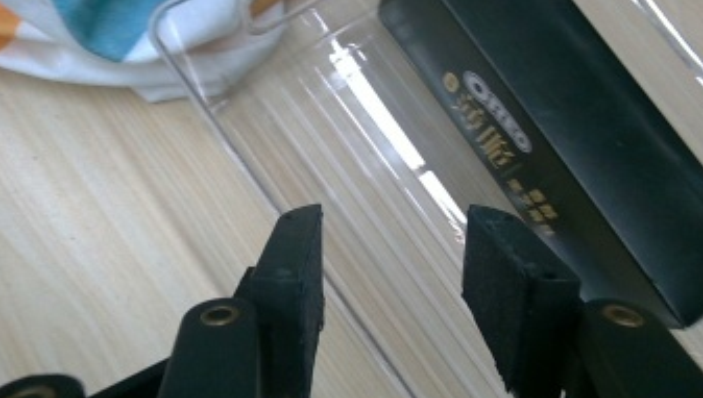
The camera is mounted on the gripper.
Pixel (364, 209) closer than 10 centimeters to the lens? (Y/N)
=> N
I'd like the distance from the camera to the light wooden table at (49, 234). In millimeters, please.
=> The camera sees the light wooden table at (49, 234) at a depth of 199 millimeters.
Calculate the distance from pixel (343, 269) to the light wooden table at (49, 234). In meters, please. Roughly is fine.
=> The actual distance between pixel (343, 269) and the light wooden table at (49, 234) is close to 0.13 meters.
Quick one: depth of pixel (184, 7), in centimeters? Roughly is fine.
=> Pixel (184, 7) has a depth from the camera of 17 centimeters.
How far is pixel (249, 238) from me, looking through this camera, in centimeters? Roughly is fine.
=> The camera is separated from pixel (249, 238) by 21 centimeters.
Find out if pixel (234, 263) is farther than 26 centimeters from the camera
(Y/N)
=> N
